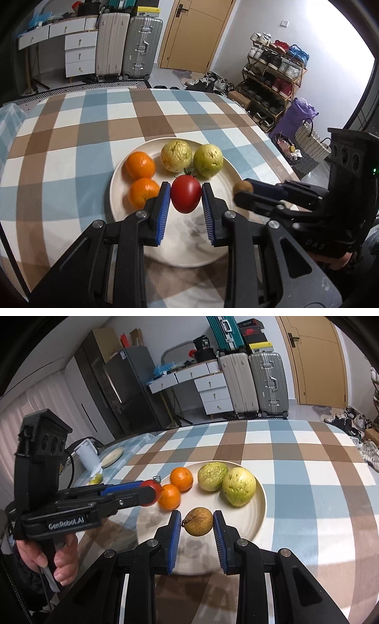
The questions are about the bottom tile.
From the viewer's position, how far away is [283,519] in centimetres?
17.2

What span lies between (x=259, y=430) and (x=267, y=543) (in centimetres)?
31.4

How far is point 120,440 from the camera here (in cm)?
274.4

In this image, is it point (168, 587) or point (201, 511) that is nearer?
point (201, 511)

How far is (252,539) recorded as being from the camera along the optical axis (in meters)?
0.15

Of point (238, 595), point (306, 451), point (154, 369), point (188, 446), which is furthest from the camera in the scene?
point (154, 369)

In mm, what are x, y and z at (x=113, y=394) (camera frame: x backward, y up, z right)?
(-2017, 1562, -1525)

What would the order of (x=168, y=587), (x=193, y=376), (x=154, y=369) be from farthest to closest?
(x=154, y=369)
(x=193, y=376)
(x=168, y=587)

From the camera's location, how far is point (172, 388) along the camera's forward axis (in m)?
2.11

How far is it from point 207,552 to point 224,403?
1.81 meters

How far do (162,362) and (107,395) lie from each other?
122.0 centimetres

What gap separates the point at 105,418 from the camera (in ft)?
8.46

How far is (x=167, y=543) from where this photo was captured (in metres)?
0.08

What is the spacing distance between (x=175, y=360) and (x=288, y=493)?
245.3 cm

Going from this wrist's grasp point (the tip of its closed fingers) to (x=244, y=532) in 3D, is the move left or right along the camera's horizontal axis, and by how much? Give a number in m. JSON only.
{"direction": "right", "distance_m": 0.062}

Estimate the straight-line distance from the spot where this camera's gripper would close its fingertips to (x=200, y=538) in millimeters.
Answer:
80

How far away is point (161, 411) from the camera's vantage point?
6.978 ft

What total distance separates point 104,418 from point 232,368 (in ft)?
9.21

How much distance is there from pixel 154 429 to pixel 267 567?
251.1cm

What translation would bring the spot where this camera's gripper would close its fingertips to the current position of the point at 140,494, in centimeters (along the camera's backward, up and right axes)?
(-2.3, 2.1, -6.3)

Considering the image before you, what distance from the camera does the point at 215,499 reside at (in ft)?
0.78

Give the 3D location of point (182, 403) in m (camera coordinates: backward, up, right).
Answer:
(-2.258, 1.327, -0.242)

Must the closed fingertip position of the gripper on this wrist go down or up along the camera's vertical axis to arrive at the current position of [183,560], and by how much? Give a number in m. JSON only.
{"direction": "down", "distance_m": 0.071}

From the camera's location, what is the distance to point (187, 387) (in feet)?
6.70

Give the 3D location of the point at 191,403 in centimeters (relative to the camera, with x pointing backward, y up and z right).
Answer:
(-221.2, 130.0, -8.8)

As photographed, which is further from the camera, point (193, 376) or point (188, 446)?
point (193, 376)

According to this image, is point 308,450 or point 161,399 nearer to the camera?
point 308,450
